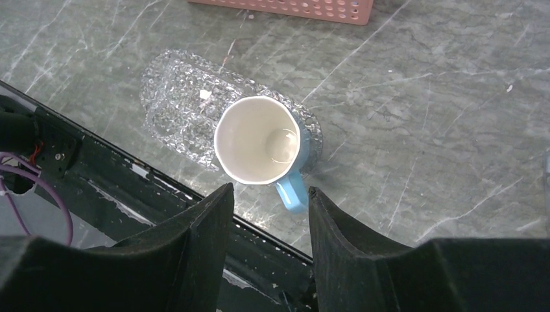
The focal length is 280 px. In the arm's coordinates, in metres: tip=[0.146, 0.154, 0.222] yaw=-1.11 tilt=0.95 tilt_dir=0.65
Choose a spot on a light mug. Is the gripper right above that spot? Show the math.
Light mug: at (260, 136)
Spot straight below the gripper: (321, 179)
Gap right in the picture ≈ -0.068 m
Gap up in the picture ≈ 0.053 m
Picture right, in the arm's axes = (cos(yaw), sin(yaw)) = (cos(-1.11), sin(-1.11)) = (0.445, -0.896)
Picture up, in the arm's axes = (-sin(yaw), cos(yaw)) = (0.896, 0.445)
Move = gap right * picture right + gap up * picture up = -0.068 * (0.445, -0.896) + 0.053 * (0.896, 0.445) = (0.017, 0.085) m
Goal = tip + move = (0.146, 0.154) + (0.017, 0.085) = (0.163, 0.239) m
Distance to move = sqrt(0.017^2 + 0.085^2) = 0.087 m
Lined up (within 0.02 m)? 0.087 >= 0.02, so no
